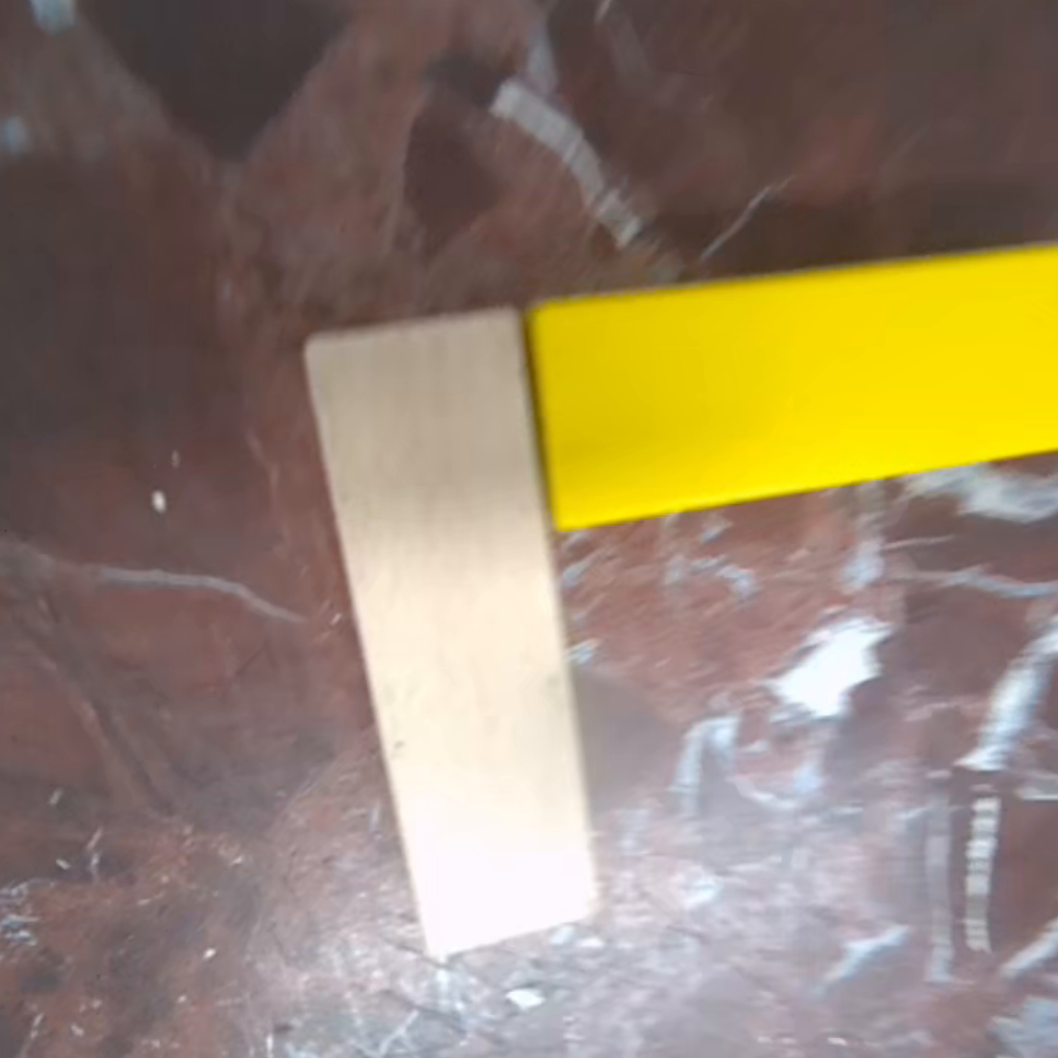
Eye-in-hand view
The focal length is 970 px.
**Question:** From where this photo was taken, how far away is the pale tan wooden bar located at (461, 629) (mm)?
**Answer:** Close to 141 mm.

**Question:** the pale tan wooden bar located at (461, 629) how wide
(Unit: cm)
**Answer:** I'd put it at 3.0 cm.

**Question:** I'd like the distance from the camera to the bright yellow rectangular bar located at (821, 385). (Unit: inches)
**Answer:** 5.7 in.

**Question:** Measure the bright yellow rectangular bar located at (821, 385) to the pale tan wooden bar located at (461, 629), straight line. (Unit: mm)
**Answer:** My estimate is 63 mm.

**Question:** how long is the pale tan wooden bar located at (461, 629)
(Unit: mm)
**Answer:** About 89 mm.

